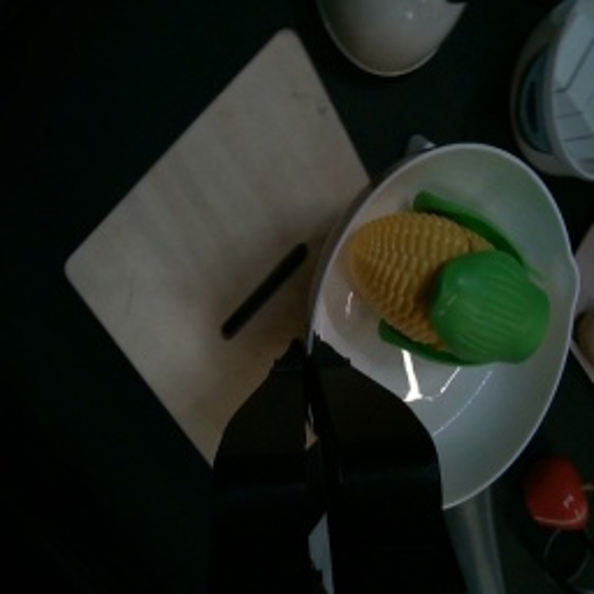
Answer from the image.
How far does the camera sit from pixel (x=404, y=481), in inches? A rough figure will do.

Roughly 3 inches.

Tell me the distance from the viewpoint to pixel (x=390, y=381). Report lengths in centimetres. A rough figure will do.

Roughly 18 centimetres.

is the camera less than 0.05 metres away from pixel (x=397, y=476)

No.

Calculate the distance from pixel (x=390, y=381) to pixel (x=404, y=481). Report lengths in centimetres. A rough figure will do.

Roughly 11 centimetres.

